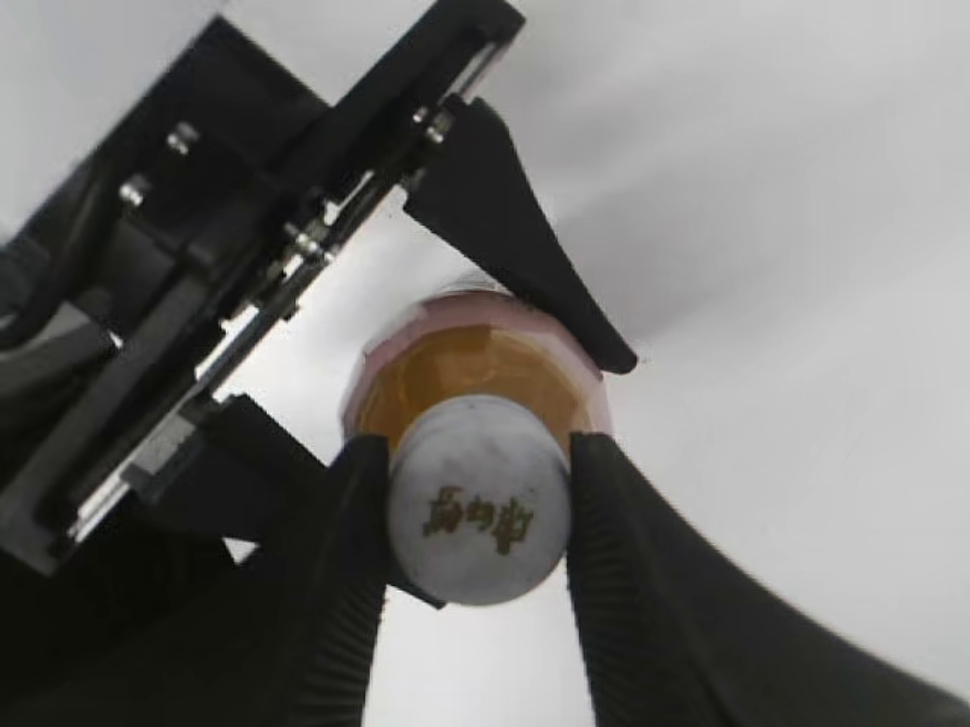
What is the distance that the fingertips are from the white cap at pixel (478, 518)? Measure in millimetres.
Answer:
15 millimetres
